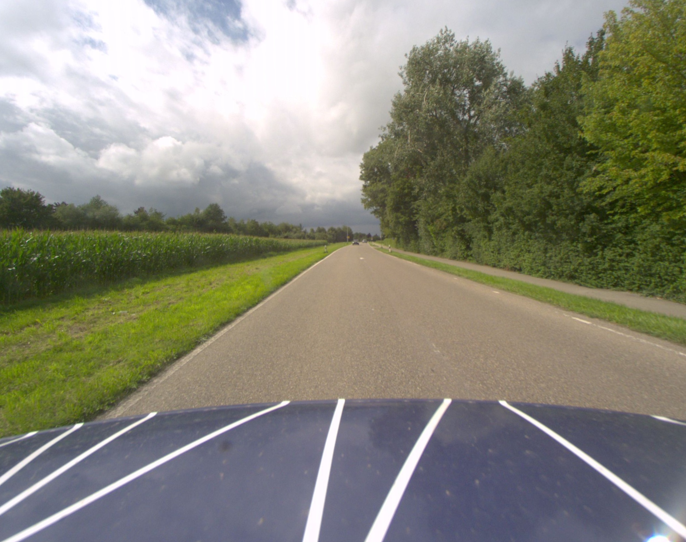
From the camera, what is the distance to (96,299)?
9411mm

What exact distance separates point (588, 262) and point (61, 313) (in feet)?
56.2

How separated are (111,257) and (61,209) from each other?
258ft

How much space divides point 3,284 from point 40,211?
76.3m

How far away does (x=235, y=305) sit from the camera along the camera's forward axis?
8077mm

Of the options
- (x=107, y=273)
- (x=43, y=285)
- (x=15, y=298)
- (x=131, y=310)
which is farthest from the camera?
(x=107, y=273)

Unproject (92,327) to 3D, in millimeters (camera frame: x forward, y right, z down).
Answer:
(6548, -5129, 1142)

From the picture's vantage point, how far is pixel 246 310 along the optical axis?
751cm

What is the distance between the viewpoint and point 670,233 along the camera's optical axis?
919 centimetres

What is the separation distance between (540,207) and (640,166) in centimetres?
392

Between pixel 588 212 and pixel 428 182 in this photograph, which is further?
pixel 428 182

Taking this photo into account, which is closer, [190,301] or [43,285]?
[190,301]

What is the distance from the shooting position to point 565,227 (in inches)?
471

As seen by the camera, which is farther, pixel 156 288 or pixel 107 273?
pixel 107 273

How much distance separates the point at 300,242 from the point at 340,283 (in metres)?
44.0

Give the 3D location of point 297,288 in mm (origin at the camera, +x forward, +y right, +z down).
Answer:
(10917, -1571, 574)

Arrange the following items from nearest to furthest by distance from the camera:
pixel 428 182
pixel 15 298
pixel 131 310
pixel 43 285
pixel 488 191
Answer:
pixel 131 310 < pixel 15 298 < pixel 43 285 < pixel 488 191 < pixel 428 182

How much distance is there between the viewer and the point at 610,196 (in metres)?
11.1

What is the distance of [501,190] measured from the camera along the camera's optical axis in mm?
19369

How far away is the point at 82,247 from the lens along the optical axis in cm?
1044

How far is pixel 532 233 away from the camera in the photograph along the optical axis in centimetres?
1561

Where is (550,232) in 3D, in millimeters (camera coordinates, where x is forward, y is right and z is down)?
(14180, 9466, -1791)

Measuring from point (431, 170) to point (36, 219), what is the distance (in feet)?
251
